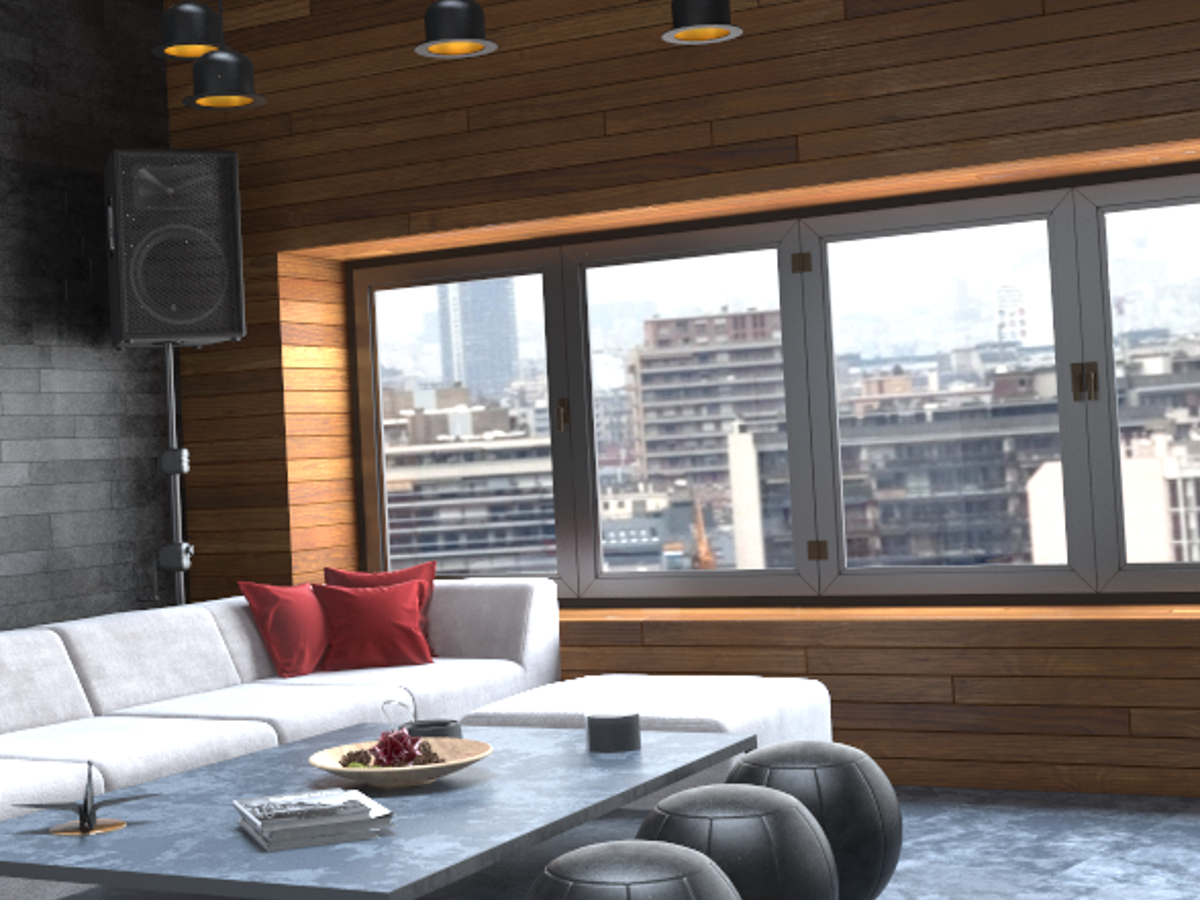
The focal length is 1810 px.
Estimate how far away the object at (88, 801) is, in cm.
353.4
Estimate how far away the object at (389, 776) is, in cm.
389.6
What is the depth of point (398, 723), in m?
3.862
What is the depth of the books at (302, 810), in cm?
338.7
